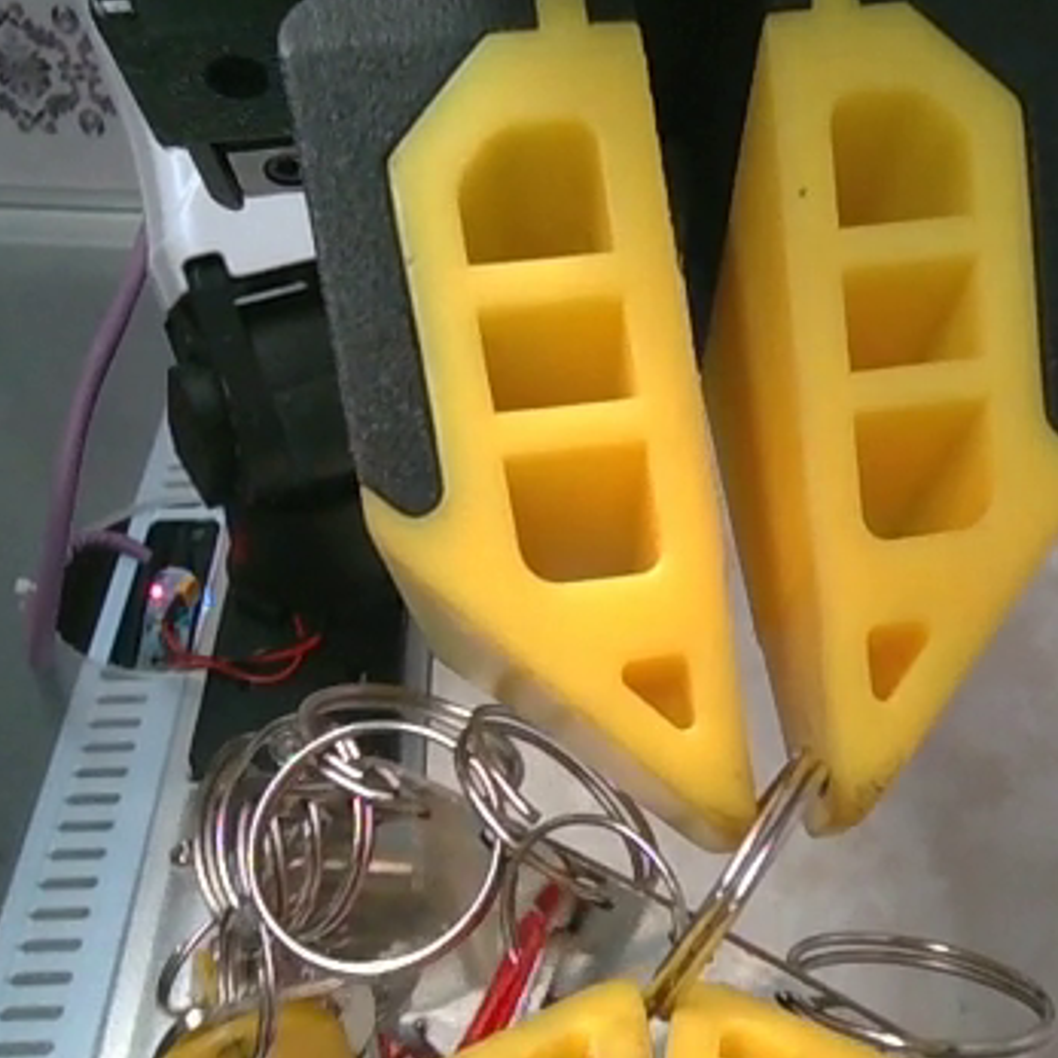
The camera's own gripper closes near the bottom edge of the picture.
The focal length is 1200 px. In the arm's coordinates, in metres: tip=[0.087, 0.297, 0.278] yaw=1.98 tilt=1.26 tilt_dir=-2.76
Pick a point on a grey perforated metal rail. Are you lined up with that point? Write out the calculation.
Grey perforated metal rail: at (47, 919)
Where the gripper would land if lowered vertically: below the image
Gap right in the image ≈ -0.168 m
Gap up in the image ≈ 0.158 m
Image right, in the arm's axes = (cos(yaw), sin(yaw)) = (cos(1.98), sin(1.98)) = (-0.398, 0.917)
Image up, in the arm's axes = (-sin(yaw), cos(yaw)) = (-0.917, -0.398)
Move = gap right × image right + gap up × image up = -0.168 × (-0.398, 0.917) + 0.158 × (-0.917, -0.398) = (-0.078, -0.217) m
Target = tip + move = (0.087, 0.297) + (-0.078, -0.217) = (0.009, 0.080) m
Distance to move = √((-0.078)² + (-0.217)²) = 0.231 m
Lined up (within 0.02 m)? 0.231 ≥ 0.02, so no
